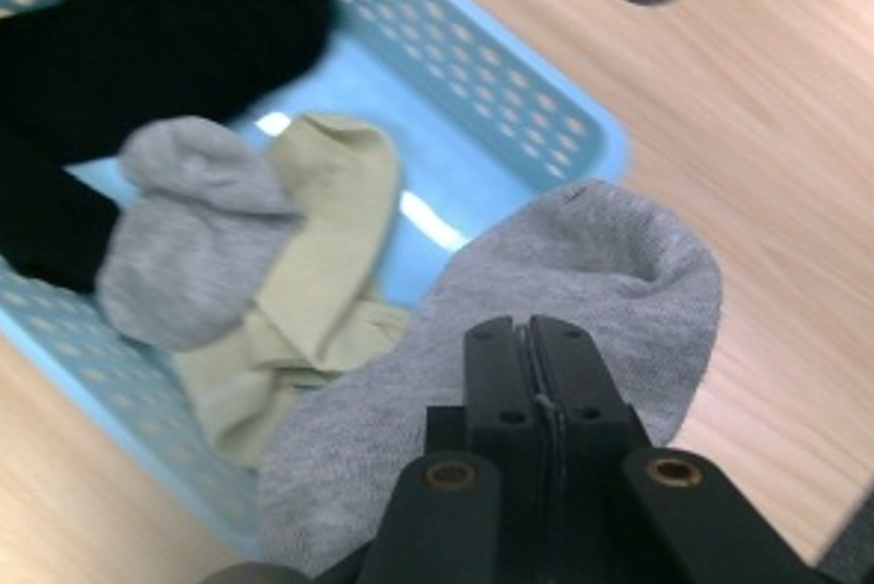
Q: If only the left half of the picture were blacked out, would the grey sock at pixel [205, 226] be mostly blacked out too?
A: yes
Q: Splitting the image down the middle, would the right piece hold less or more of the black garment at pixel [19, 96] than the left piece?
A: less
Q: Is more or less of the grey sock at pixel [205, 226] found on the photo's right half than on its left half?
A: less
